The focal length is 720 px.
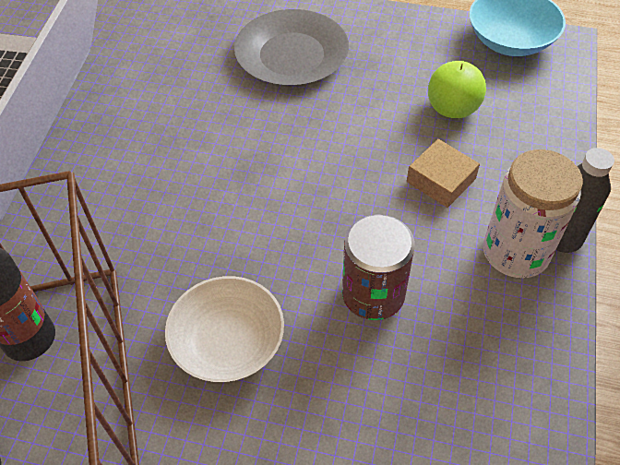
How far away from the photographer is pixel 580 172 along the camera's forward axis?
29.77 inches

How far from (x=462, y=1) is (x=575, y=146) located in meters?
1.304

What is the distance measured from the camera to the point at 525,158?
76.6 centimetres

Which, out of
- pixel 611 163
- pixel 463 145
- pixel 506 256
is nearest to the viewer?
pixel 611 163

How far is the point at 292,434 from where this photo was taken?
2.439ft

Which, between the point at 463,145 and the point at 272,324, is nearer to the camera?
the point at 272,324

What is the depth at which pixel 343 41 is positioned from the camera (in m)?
1.074

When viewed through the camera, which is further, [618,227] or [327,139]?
[618,227]

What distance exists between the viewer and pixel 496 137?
0.983 m

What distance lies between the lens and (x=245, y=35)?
1.088 m

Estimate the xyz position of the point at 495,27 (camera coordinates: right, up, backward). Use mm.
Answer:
(288, 318, -1111)

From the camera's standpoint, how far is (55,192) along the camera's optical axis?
93.5 cm

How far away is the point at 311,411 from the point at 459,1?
169.6 cm

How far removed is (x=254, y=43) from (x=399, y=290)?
50.1 cm

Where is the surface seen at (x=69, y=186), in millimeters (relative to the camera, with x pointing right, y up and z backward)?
(-234, 44, -696)

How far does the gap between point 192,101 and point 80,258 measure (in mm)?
438

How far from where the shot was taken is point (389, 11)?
114.3 cm
